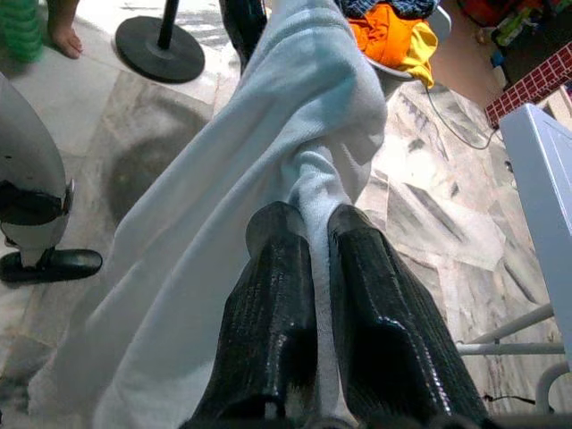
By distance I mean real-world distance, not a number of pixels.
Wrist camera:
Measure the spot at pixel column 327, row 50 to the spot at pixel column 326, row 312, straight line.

Close to 8.2 cm.

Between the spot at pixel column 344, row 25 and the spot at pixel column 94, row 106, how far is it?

Estimated: 112.8 cm.

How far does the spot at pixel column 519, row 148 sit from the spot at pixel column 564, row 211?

Best guess: 11.9 cm.

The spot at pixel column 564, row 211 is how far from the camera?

About 43.4 cm.

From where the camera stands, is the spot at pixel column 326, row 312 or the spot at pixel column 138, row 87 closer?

The spot at pixel column 326, row 312 is nearer the lens.

